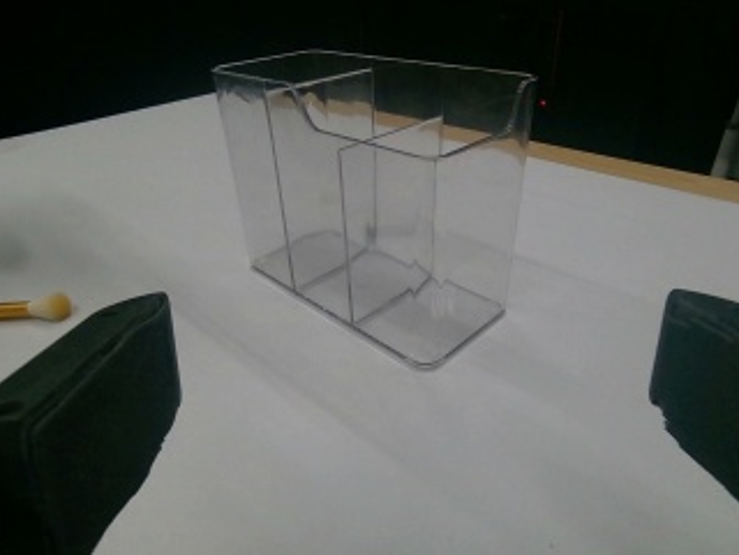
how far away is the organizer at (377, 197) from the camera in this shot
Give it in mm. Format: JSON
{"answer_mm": 173}

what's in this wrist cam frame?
A clear plastic container with dividers sits on a white tabletop between two dark gripper fingers, with part of a brush at the left edge.

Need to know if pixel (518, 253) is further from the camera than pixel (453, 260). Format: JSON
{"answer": true}

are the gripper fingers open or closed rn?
Open, spread wide apart

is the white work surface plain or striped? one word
Plain

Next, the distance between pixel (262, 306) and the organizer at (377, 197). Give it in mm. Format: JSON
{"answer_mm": 96}

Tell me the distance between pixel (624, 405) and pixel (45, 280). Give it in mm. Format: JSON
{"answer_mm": 283}

